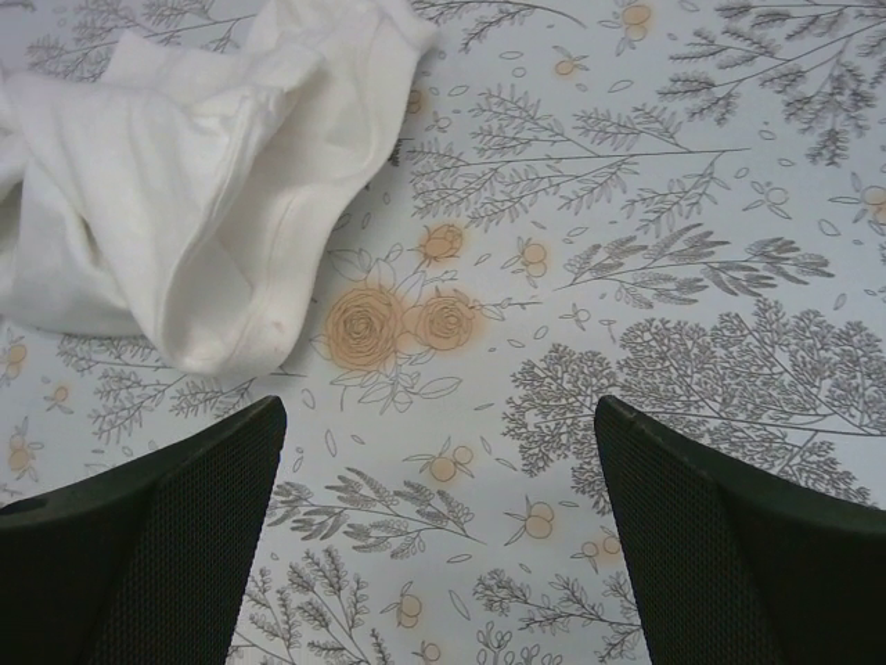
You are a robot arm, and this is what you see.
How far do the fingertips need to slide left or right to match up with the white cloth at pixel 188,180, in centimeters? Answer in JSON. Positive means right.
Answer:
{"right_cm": -10.0}
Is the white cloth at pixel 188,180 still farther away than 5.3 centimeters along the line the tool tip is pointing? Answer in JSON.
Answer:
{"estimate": true}
